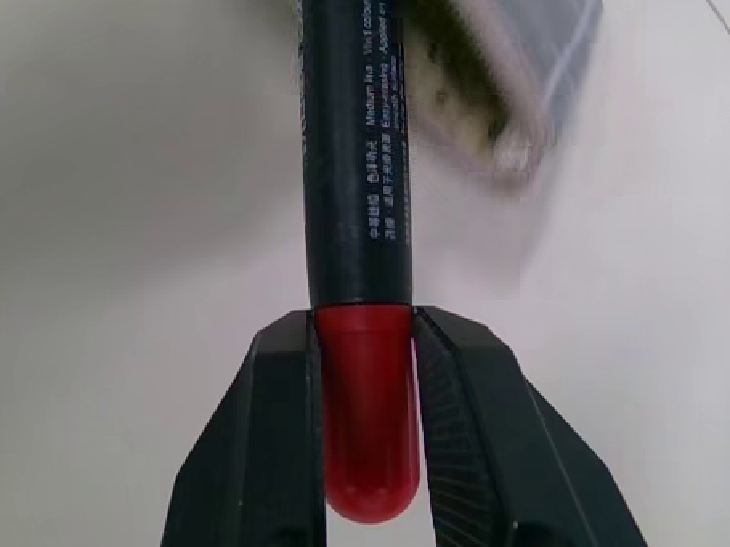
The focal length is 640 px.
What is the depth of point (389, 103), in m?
0.102
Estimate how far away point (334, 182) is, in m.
0.099
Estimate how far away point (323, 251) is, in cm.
9.9
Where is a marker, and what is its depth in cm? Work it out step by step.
Position in the image: (352, 45)
Opposite edges: (306, 207), (409, 203)
Span in pixels = √((409 − 306)² + (207 − 203)²) = 103 px
Physical span ≈ 1.6 cm
Depth = focal length × physical span / span in pixels = 640 × 1.6 / 103 = 9.9 cm
